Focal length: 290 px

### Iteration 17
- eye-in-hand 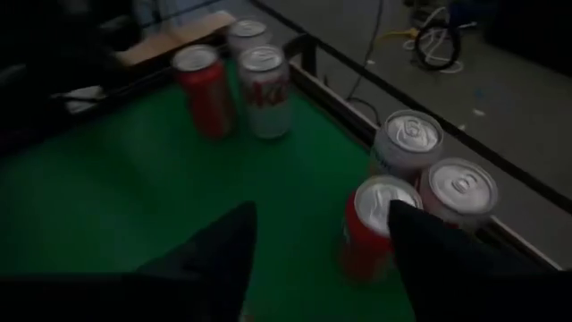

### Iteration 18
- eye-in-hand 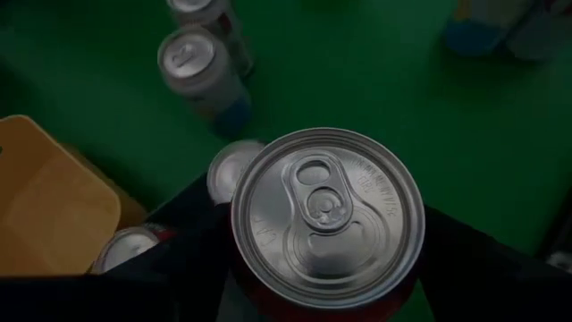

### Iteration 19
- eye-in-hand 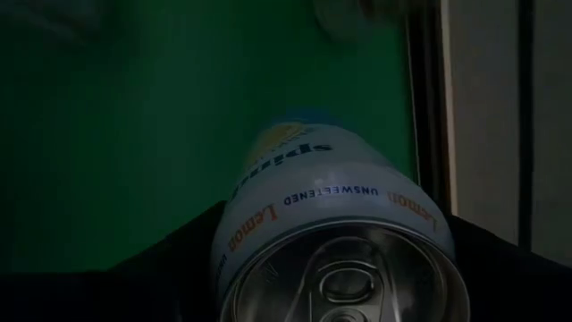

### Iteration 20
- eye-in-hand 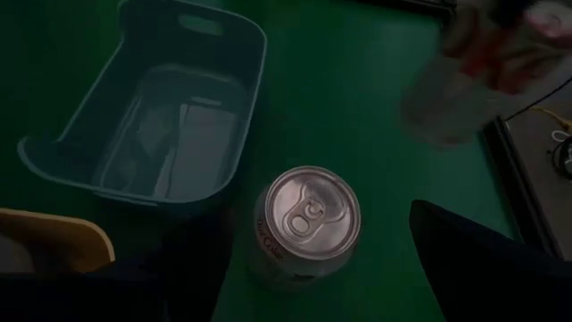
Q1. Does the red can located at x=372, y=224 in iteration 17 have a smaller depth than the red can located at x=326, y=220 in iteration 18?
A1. No.

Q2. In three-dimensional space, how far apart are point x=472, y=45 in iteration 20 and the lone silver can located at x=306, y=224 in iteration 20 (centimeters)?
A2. Around 15.2 centimetres.

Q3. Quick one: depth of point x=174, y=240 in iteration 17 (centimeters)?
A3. Around 35.4 centimetres.

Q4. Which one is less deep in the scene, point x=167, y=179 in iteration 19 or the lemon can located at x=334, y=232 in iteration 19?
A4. The lemon can located at x=334, y=232 in iteration 19.

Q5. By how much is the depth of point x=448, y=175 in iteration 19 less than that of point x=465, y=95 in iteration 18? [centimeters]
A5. 5.2 centimetres.

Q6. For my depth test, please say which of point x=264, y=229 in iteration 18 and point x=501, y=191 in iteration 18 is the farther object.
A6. Point x=501, y=191 in iteration 18.

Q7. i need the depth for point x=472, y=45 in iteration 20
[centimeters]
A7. Around 18.0 centimetres.

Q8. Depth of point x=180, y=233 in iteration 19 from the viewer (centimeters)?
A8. Around 7.6 centimetres.

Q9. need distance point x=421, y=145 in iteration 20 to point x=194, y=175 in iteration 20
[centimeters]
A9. Around 27.7 centimetres.

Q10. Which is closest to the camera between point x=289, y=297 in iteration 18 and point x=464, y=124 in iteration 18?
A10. Point x=289, y=297 in iteration 18.

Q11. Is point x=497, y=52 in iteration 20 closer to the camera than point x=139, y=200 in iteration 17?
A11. Yes.

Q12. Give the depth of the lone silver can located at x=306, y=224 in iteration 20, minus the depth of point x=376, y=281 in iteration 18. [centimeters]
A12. 7.7 centimetres.

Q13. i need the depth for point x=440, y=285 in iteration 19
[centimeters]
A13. Around 8.0 centimetres.

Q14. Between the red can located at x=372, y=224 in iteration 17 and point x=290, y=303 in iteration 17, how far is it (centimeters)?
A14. Around 14.4 centimetres.

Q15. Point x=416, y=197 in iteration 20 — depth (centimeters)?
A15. Around 32.8 centimetres.

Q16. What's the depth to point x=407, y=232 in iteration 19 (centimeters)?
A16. Around 6.6 centimetres.

